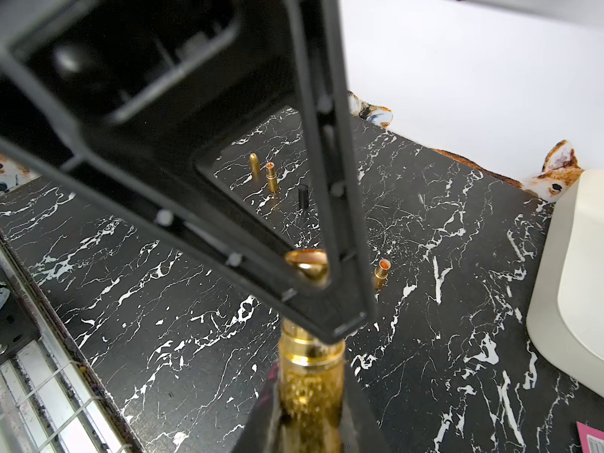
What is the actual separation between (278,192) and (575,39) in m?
0.53

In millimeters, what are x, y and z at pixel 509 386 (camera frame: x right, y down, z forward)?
(269, 193, 311)

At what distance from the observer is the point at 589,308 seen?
0.36m

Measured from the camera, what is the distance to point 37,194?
533 mm

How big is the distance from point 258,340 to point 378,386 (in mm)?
169

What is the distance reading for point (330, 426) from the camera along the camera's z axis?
74 mm

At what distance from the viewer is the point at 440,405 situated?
0.998ft

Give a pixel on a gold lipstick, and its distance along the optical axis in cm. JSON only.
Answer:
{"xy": [310, 376], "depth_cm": 7.1}

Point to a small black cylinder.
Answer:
[303, 196]

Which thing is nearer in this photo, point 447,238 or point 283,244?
point 283,244

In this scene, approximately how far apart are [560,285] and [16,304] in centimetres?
74.8

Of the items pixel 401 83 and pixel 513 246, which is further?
pixel 401 83

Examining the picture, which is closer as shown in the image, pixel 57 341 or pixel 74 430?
pixel 74 430

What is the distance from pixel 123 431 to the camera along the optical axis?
30.9cm

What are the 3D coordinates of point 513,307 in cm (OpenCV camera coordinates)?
(32.3, 11.4, 36.8)

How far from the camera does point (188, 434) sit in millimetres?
302

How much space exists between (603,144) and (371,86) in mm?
444

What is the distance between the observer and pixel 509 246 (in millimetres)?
428

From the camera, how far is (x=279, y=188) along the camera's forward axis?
0.52 metres
